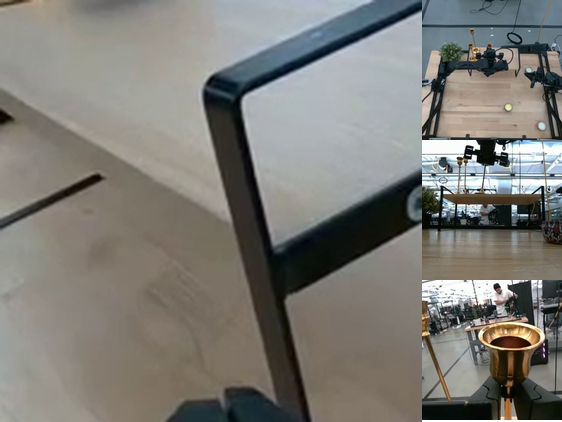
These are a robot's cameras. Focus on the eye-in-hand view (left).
farther object (the raised shelf located at (379, 30) | the spot at (322, 70)) - The spot at (322, 70)
the spot at (267, 217) depth from viewpoint - 16 centimeters
real distance the raised shelf located at (379, 30) to the spot at (322, 70) - 8 centimeters
viewer distance to the spot at (365, 106) - 19 centimeters
front-most of the spot at (180, 363), the spot at (255, 39) - The spot at (255, 39)
the spot at (224, 97) camera distance - 13 centimeters
